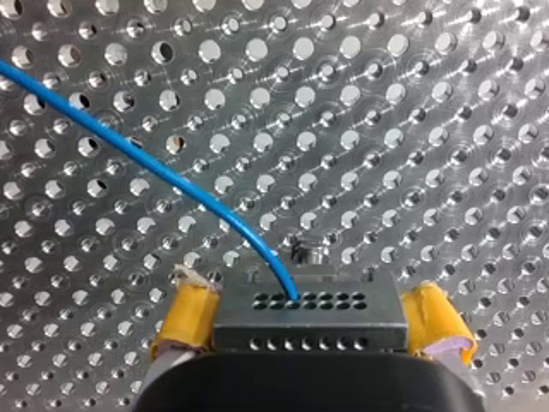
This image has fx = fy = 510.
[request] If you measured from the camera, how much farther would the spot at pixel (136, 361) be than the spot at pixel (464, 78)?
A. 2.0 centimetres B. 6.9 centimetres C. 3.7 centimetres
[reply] B
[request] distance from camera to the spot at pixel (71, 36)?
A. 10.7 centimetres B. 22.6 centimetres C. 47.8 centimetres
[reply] B
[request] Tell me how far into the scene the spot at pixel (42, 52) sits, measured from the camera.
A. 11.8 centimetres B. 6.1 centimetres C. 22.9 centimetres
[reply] C
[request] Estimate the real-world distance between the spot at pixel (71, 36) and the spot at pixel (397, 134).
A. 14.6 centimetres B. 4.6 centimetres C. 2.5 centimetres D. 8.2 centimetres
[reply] A
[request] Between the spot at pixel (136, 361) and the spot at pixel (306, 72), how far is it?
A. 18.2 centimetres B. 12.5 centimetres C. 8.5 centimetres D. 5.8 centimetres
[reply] A
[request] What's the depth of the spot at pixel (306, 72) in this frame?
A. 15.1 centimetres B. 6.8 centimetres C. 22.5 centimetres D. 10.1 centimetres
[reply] C
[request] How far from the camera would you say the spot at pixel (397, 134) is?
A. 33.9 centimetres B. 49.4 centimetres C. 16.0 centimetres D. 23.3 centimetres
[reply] D
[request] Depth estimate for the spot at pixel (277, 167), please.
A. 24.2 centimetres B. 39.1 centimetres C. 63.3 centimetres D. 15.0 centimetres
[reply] A
